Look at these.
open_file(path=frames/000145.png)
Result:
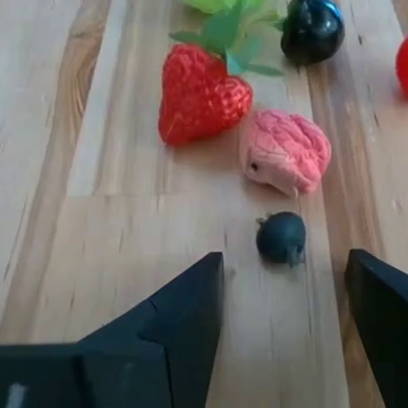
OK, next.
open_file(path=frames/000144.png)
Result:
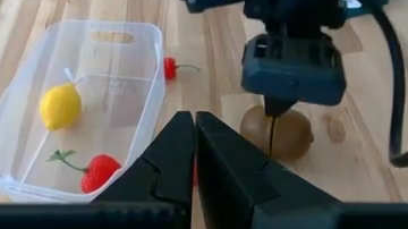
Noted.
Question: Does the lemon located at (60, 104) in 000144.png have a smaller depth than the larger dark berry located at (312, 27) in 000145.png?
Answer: No

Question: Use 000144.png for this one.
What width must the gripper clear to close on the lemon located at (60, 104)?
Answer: ~48 millimetres

